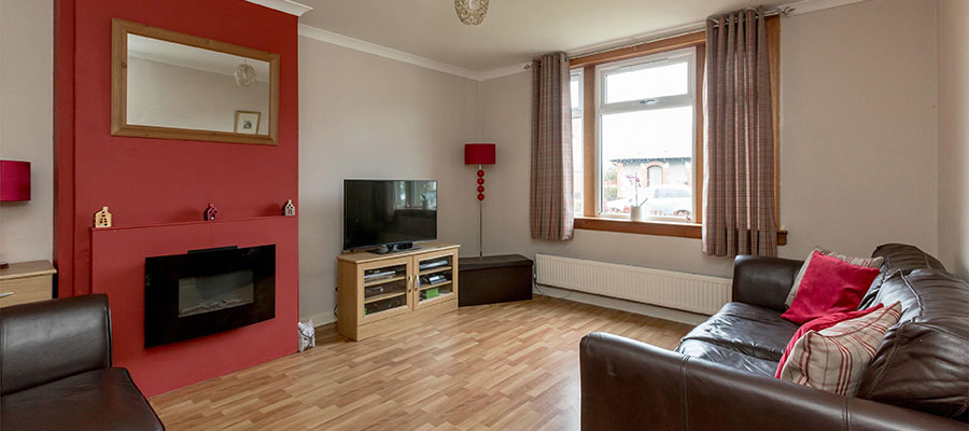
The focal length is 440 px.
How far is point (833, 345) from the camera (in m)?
1.218
